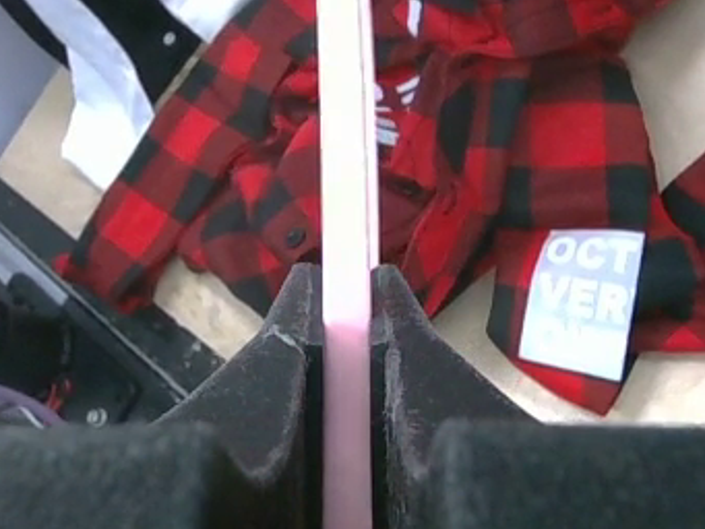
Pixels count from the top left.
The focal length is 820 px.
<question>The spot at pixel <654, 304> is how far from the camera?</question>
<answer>38.9cm</answer>
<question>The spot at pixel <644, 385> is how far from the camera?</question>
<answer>40.6cm</answer>
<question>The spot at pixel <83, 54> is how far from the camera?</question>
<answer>64.8cm</answer>
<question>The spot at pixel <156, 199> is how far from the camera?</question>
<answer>58.7cm</answer>
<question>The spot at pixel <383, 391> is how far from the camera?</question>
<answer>8.9cm</answer>
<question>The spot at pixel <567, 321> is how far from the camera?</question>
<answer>40.0cm</answer>
